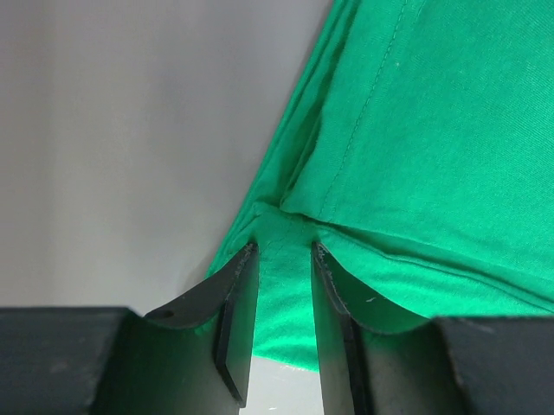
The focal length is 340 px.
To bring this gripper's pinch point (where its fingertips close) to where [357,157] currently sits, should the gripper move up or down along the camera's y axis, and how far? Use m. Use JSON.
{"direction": "up", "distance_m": 0.039}

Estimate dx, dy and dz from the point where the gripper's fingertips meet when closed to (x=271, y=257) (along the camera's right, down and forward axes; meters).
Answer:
(-0.006, 0.003, 0.005)

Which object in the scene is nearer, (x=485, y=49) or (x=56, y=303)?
(x=485, y=49)

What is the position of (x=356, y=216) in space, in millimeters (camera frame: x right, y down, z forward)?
(32, 4, 145)

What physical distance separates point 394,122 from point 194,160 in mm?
79

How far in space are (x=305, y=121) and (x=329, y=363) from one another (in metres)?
0.09

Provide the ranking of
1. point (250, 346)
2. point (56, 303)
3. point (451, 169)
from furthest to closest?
point (56, 303) > point (451, 169) > point (250, 346)

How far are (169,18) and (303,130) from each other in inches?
2.33

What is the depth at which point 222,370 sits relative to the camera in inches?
2.63

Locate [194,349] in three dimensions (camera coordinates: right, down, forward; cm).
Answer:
(-1.2, 2.0, 4.7)

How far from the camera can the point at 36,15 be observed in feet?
0.36

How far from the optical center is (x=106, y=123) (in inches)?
4.94

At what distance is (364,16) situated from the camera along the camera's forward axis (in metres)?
0.11

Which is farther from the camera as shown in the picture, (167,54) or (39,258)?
(39,258)

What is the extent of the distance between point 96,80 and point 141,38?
23mm

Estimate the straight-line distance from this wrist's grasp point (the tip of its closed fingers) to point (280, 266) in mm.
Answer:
11

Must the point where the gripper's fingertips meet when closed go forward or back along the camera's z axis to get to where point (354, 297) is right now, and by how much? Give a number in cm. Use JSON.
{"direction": "back", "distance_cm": 6.1}

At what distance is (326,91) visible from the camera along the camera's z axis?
0.12 metres

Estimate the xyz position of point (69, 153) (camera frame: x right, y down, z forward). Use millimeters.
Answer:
(-82, -21, 130)

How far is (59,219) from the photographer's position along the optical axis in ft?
0.47

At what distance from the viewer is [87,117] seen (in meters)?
0.12

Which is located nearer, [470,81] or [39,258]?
[470,81]

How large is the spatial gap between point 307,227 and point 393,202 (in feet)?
0.12

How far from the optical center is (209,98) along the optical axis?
12.3 centimetres

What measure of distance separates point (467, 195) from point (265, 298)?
103mm

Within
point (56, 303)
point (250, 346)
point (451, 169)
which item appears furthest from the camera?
point (56, 303)

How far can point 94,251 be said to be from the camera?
0.15 meters
